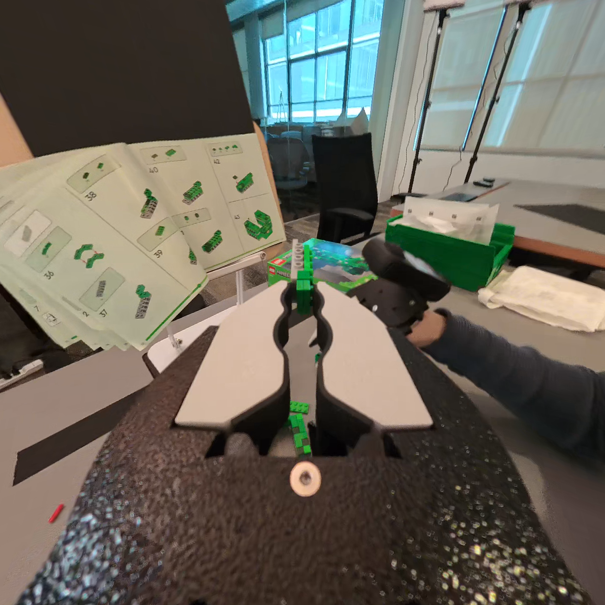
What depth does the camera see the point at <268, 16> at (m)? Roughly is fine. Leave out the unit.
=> 4.55
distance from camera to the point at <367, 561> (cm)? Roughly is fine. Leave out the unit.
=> 4
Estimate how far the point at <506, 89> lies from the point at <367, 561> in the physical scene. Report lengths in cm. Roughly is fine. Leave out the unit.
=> 467
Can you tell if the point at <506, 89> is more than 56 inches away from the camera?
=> Yes
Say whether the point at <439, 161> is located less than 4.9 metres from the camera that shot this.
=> Yes
